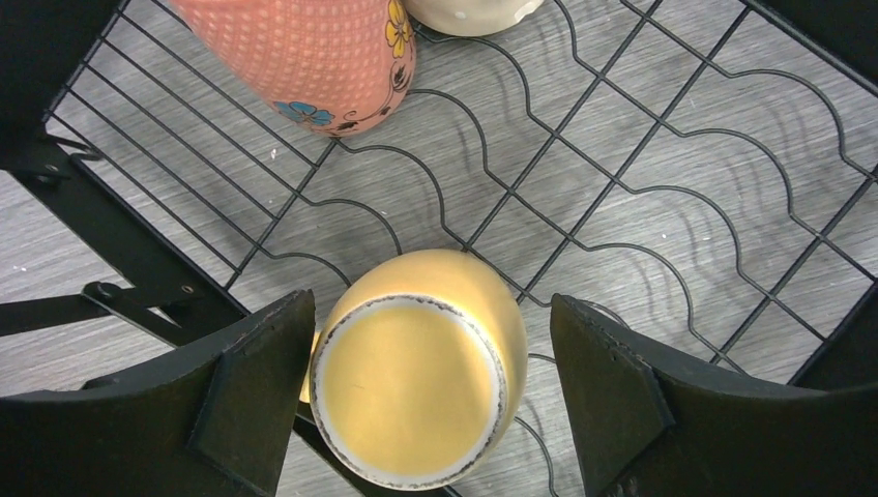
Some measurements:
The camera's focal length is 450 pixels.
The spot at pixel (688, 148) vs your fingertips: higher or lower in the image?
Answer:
higher
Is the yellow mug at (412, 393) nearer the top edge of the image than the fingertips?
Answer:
no
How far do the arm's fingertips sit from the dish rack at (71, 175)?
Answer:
around 21.9 centimeters
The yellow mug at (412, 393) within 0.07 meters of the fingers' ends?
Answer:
yes
